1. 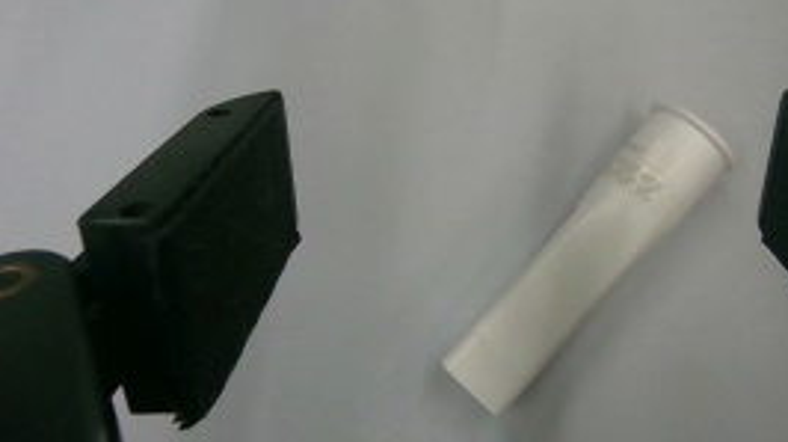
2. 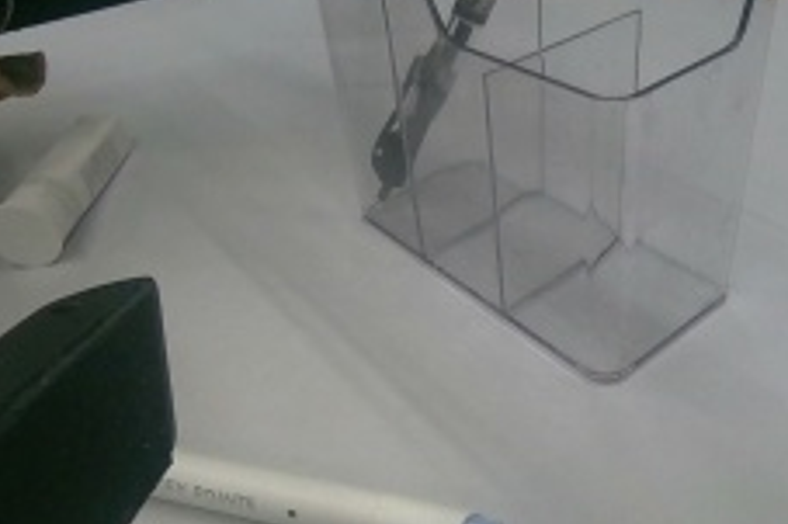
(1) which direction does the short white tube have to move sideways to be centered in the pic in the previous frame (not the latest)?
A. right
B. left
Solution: B. left
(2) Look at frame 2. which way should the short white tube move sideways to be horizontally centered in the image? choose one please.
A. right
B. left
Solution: A. right
